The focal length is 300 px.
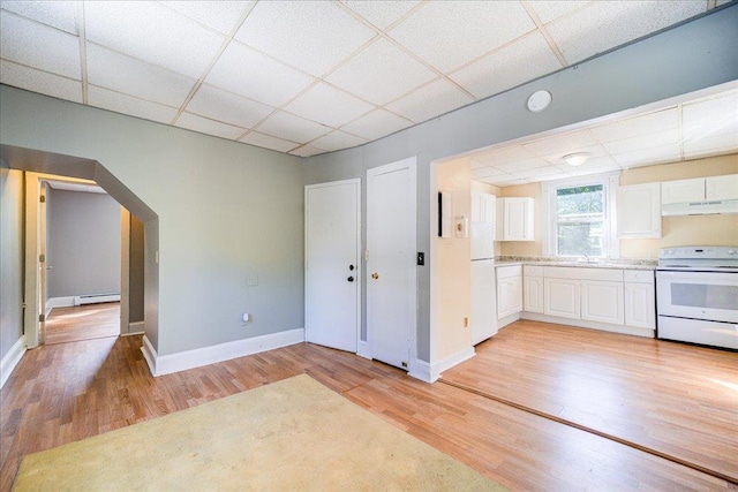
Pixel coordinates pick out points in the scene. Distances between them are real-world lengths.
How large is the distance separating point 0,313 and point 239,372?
225 cm

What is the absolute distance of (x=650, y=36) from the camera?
1729 mm

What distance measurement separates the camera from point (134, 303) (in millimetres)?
4512

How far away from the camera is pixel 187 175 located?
10.4ft

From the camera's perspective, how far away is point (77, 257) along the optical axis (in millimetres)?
6637

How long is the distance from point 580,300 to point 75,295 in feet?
32.3

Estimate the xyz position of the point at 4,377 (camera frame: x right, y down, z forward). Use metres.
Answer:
(-3.44, 1.24, 2.82)

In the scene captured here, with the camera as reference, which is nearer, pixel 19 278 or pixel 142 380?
pixel 142 380

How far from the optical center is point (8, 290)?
3062mm

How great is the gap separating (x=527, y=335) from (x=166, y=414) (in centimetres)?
433

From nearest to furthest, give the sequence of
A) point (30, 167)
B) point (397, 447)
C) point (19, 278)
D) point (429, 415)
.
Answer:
point (397, 447)
point (429, 415)
point (30, 167)
point (19, 278)

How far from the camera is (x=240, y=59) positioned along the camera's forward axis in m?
1.96

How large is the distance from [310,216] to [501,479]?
3304 mm

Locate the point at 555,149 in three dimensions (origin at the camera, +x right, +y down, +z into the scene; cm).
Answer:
(230, -120, 370)

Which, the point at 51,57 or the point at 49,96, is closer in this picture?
the point at 51,57

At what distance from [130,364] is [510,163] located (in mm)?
5384

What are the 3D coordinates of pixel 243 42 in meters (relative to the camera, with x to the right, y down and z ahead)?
(-0.75, -1.22, 1.79)

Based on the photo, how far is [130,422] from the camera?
2211 mm

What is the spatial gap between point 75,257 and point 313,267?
6284mm

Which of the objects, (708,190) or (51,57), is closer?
(51,57)

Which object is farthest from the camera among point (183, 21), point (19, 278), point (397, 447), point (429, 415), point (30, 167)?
point (19, 278)

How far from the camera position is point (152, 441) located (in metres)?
1.98

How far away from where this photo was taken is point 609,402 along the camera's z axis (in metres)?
2.44
